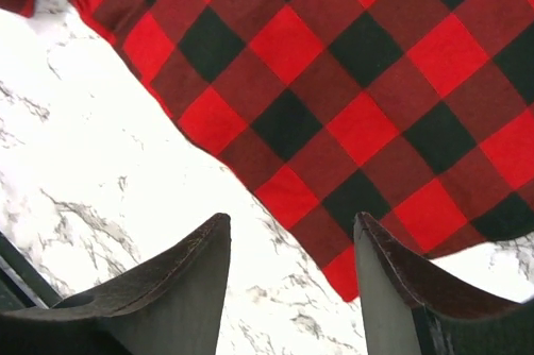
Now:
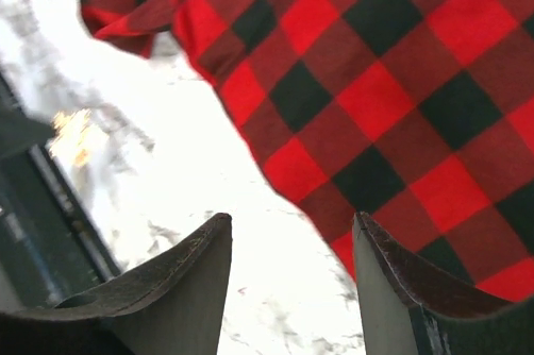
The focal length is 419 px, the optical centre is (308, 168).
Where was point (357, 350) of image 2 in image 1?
[290, 290]
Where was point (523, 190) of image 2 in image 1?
[426, 118]
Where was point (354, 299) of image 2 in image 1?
[284, 242]
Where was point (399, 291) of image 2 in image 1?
on the gripper
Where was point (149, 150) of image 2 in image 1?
[44, 119]
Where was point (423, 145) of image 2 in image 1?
[335, 85]
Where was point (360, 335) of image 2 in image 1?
[293, 277]
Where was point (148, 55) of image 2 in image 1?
[30, 13]
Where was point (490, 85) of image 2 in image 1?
[390, 25]
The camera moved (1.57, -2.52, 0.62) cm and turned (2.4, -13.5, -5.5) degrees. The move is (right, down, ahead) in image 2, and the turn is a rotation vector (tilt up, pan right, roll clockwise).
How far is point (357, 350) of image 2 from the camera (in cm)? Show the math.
In image 1: (290, 290)
Lens distortion: small
With the camera's turn undone = (290, 290) rotated by (-2.4, 13.5, 5.5) degrees = (377, 314)
Parallax in y = 314 - 350 = -36 px
Pixels from centre = 314 - 168 = 146 px
Depth = (focal length * move down - pixels from centre * move ahead) / parallax = (419 * (-2.52) - 146 * 0.62) / (-36) = (-1055.88 - 90.52) / (-36) = -1146.4 / (-36) = 31.8 cm
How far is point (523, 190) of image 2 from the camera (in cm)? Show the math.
In image 1: (426, 118)
Lens distortion: small
With the camera's turn undone = (426, 118) rotated by (-2.4, 13.5, 5.5) degrees = (546, 149)
Parallax in y = 149 - 190 = -41 px
Pixels from centre = 149 - 168 = -19 px
Depth = (focal length * move down - pixels from centre * move ahead) / parallax = (419 * (-2.52) - (-19) * 0.62) / (-41) = (-1055.88 - (-11.78)) / (-41) = -1044.1 / (-41) = 25.5 cm
